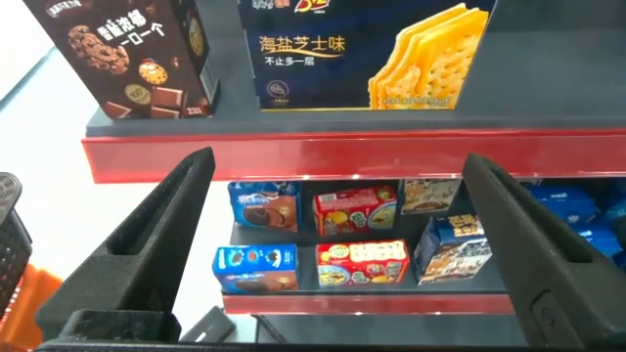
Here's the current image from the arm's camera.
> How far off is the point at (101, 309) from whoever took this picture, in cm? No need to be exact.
7cm
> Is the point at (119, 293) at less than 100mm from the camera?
yep
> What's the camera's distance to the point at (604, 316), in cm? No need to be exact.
7cm
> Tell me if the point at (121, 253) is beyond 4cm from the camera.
yep
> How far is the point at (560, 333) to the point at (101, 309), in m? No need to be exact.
0.10m
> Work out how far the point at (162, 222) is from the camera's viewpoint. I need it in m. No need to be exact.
0.09m
